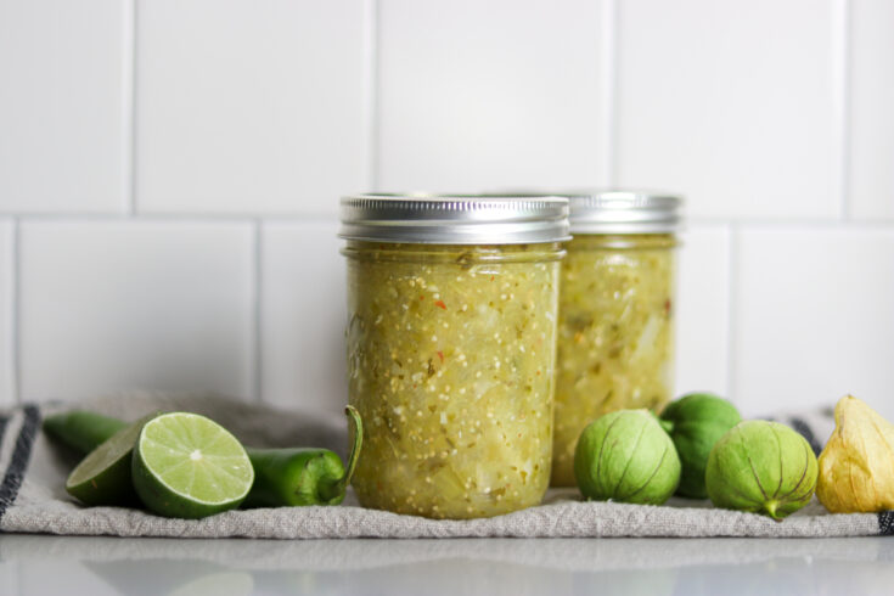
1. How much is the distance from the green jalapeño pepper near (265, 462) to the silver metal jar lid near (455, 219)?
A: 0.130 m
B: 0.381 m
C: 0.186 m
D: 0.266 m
A
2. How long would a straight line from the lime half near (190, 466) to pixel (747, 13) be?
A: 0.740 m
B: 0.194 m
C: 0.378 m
C
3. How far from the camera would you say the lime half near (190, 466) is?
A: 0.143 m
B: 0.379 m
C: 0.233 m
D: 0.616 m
D
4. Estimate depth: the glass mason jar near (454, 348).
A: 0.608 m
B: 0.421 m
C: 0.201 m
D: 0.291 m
A
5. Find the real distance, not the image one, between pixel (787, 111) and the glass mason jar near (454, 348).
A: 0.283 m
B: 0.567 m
A
